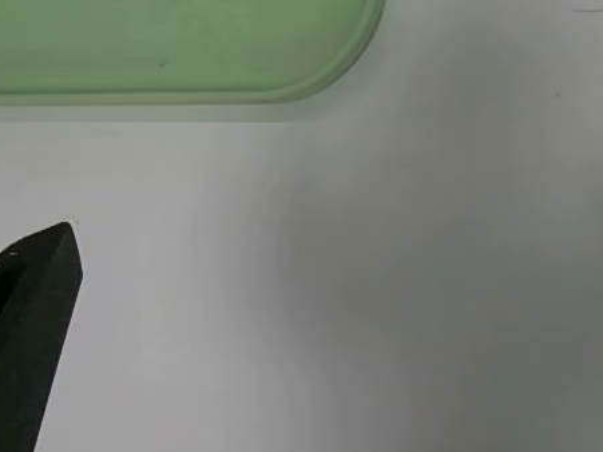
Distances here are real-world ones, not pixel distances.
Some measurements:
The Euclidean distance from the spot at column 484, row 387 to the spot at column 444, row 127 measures 75mm.
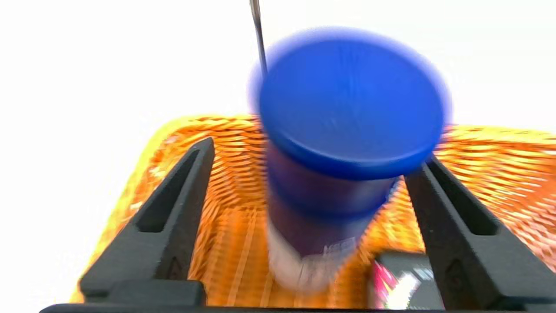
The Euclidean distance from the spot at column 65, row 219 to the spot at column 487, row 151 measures 378mm.
